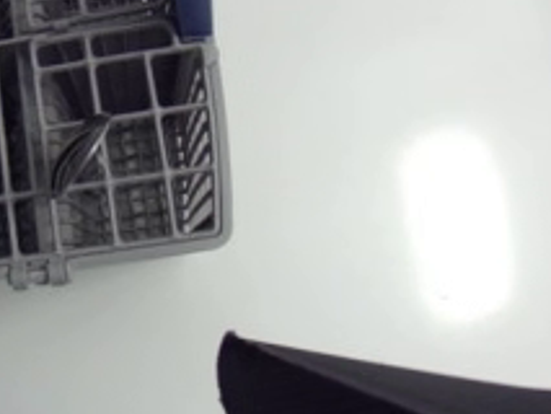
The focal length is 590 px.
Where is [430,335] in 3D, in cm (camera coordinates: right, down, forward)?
(8.8, 6.7, 31.0)

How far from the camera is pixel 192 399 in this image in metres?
0.28

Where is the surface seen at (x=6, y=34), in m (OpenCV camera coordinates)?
(-0.085, -0.057, 0.170)

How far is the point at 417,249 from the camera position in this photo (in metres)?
0.31

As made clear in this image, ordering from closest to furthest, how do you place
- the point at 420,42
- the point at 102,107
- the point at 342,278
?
the point at 102,107, the point at 342,278, the point at 420,42

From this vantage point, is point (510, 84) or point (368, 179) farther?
point (510, 84)

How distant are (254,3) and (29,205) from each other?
7.62 inches

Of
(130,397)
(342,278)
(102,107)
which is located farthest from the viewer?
(342,278)

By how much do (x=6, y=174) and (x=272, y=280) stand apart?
0.535ft

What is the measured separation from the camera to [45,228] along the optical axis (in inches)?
6.38

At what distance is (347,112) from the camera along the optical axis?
1.027 feet

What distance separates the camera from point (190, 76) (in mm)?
179

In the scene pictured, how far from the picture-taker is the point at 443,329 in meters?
0.31

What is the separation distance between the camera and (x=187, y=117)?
0.19m

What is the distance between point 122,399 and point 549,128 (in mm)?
294

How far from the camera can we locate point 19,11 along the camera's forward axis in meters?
0.17

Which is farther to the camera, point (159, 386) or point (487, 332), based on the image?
point (487, 332)

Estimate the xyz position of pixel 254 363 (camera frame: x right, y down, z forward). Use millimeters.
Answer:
(-3, 26, 98)

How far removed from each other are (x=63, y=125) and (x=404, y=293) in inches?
8.19

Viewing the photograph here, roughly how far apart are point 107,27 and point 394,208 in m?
0.19

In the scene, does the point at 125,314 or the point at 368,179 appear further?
the point at 368,179

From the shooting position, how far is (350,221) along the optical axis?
30.6 cm
